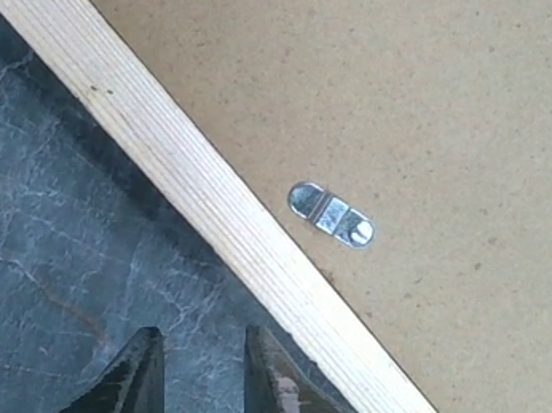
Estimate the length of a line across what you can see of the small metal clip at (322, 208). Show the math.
Real size ~ 2.2 cm
Endpoints: (293, 190), (371, 239)
Size in the image = sqrt((371 - 293)**2 + (239 - 190)**2) = 92 px
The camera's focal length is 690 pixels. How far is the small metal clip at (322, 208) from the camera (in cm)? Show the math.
Distance from the camera = focal length * real size / size in the image = 690 * 2.2 / 92 = 16.5 cm
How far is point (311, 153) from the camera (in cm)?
15.6
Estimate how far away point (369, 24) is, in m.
0.15
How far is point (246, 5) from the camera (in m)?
0.15
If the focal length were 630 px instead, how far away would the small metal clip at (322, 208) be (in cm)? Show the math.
Distance from the camera = focal length * real size / size in the image = 630 * 2.2 / 92 = 15.1 cm
